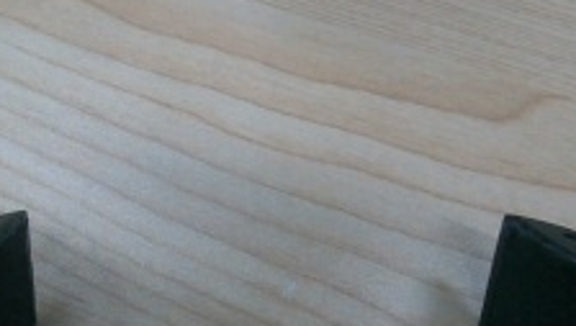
What's the camera depth reading for the point at x=518, y=180? Roughly 12.5 centimeters.
Are the camera and the point at x=24, y=8 separated by more than 30 centimeters? Answer yes or no. No.
I want to know how far the point at x=453, y=119 is from the point at x=240, y=281. roughly 6.1 centimeters
Where along the depth axis is the point at x=374, y=250, counting from the camera? The point at x=374, y=250 sits about 11.2 centimeters away.
Give me the range from the camera to the point at x=453, y=119. 13.1 centimeters from the camera.
How far from the point at x=24, y=8 is the point at x=109, y=50? Around 2.6 centimeters.
Please report the distance between the lens and the point at x=109, y=50. Depth: 13.2 centimeters.
